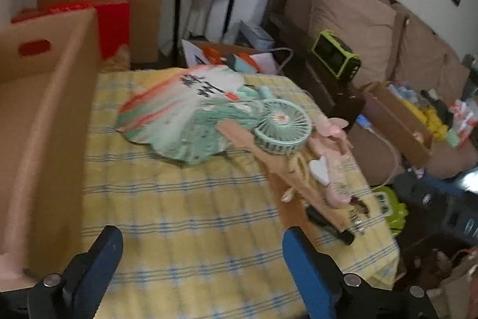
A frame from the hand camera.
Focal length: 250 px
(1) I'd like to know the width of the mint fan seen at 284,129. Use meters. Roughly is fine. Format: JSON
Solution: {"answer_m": 0.07}
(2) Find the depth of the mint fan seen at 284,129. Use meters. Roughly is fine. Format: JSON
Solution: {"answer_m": 0.32}
